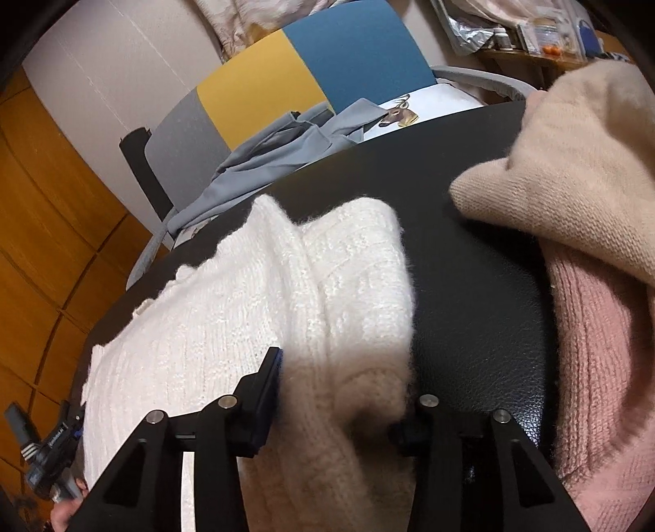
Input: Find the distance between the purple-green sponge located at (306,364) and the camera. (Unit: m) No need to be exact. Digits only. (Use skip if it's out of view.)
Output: skip
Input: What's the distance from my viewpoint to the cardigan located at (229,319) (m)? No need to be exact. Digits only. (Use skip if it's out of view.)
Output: 0.15
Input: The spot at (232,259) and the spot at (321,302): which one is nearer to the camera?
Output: spot at (321,302)
